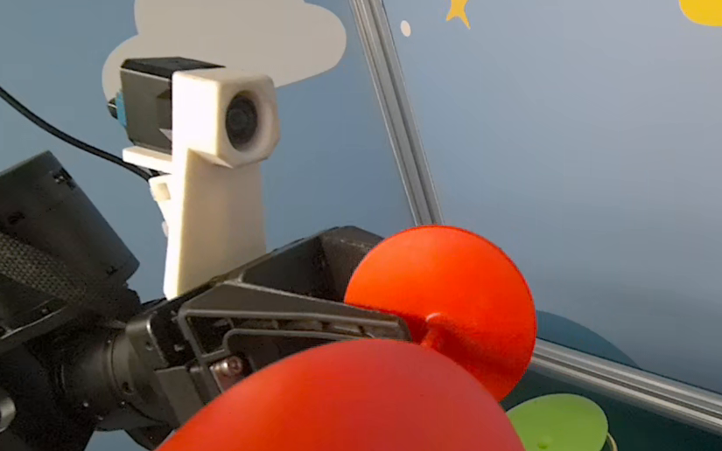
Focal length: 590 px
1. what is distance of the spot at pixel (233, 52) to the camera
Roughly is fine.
85 centimeters
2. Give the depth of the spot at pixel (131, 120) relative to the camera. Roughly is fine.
26 centimeters
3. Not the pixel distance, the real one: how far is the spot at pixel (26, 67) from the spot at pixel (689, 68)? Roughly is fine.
67 centimeters
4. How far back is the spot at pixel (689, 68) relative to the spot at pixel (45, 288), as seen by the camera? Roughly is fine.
26 centimeters
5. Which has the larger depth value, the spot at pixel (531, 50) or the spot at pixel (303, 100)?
The spot at pixel (303, 100)
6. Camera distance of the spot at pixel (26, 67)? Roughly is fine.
75 centimeters
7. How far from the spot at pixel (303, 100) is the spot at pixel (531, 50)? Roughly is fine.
33 centimeters
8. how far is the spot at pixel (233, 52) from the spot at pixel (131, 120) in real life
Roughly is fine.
62 centimeters
